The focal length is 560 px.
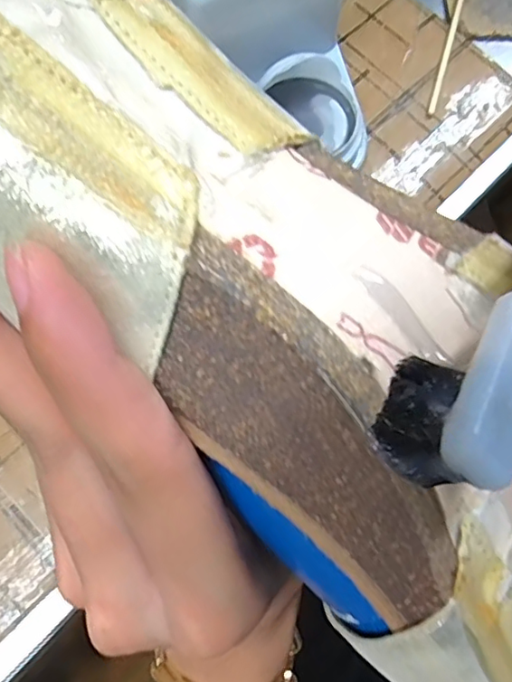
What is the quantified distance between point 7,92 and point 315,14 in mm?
278

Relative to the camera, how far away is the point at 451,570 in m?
0.099

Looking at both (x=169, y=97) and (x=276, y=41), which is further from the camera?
(x=276, y=41)

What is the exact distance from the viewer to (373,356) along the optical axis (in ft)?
0.345

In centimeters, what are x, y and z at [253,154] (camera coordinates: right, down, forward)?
(0.0, -3.8, 11.3)

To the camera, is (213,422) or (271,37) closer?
(213,422)

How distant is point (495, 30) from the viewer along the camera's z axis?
397 mm

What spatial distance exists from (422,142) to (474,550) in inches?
12.79

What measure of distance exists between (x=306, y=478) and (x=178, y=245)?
4.8 cm

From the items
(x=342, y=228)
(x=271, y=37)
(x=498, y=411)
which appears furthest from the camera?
(x=271, y=37)

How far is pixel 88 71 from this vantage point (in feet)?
0.333

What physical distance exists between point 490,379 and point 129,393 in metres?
0.062

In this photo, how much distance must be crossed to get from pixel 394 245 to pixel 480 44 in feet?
1.195

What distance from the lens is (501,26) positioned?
0.399 m

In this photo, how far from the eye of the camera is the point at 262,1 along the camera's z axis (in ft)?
0.973

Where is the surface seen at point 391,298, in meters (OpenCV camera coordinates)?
(0.027, -0.008, 0.111)

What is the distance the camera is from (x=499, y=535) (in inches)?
4.24

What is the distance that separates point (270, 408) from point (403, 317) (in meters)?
0.033

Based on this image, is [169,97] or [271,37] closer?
[169,97]

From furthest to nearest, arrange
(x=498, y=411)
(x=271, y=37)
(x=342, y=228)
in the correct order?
1. (x=271, y=37)
2. (x=342, y=228)
3. (x=498, y=411)

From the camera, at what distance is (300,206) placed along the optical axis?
11.4 centimetres

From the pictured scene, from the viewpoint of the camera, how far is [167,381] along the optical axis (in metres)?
0.107

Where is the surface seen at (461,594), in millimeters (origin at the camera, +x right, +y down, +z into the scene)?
(37, 45, 98)
